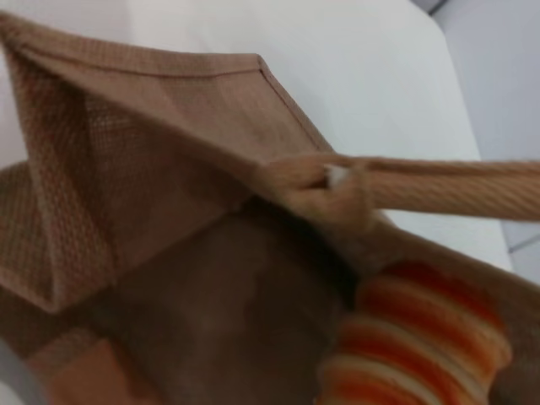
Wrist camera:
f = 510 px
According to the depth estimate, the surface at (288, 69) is 40 cm from the camera.
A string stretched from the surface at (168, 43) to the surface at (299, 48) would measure 13 cm.
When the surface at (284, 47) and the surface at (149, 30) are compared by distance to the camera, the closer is the surface at (149, 30).
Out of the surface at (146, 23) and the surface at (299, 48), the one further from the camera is the surface at (299, 48).
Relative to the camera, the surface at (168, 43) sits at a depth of 34 cm.
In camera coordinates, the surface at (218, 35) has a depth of 37 cm.
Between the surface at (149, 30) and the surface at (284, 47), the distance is 13 cm.
